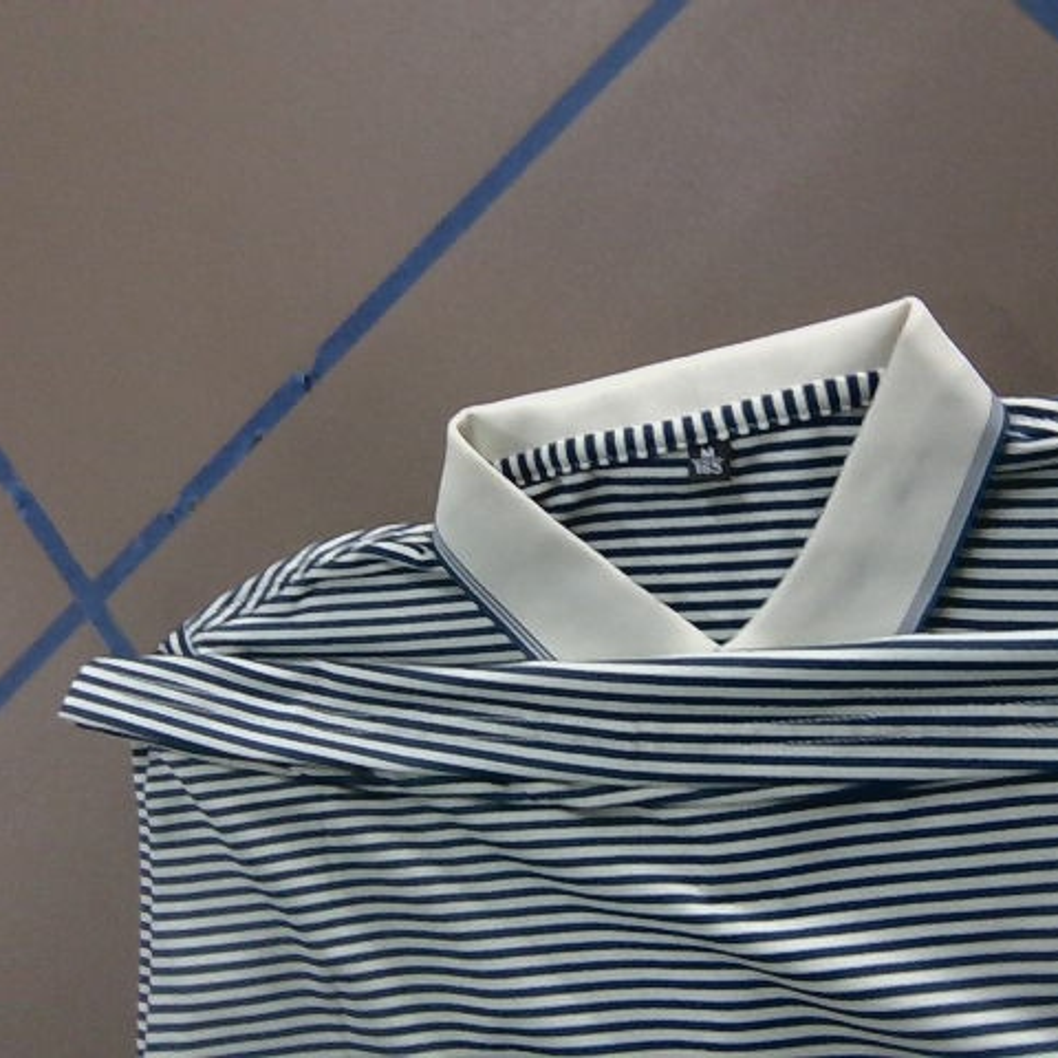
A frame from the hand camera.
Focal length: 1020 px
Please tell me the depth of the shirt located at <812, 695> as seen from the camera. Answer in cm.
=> 31.3 centimeters
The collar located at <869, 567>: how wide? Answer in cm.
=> 9.7 centimeters
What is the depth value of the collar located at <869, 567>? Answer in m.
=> 0.314 meters
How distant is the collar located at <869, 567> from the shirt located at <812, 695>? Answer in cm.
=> 4.3 centimeters
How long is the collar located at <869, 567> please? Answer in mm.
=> 178 millimeters
